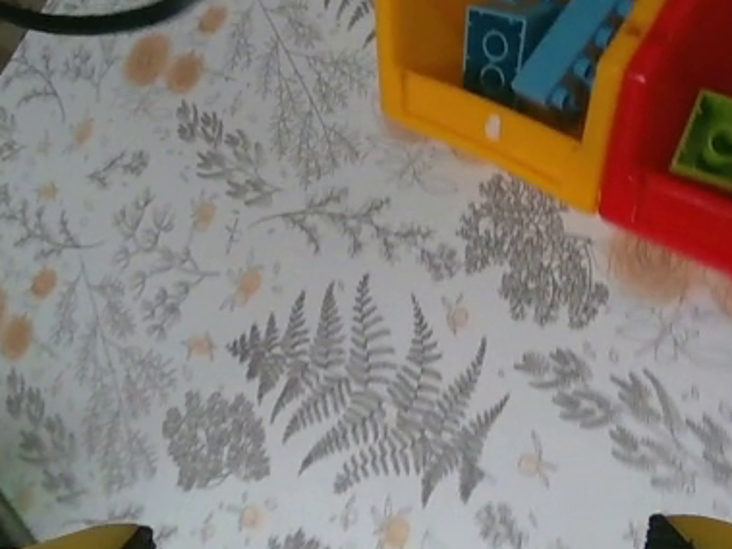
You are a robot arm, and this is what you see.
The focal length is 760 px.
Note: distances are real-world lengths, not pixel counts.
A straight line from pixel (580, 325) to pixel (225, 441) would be 7.5 inches long.
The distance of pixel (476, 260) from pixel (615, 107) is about 4.2 inches.
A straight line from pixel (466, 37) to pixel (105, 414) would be 11.4 inches long.
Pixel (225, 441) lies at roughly 15.5 inches from the camera.
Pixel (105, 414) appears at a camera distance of 17.3 inches.
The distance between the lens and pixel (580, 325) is 12.6 inches.
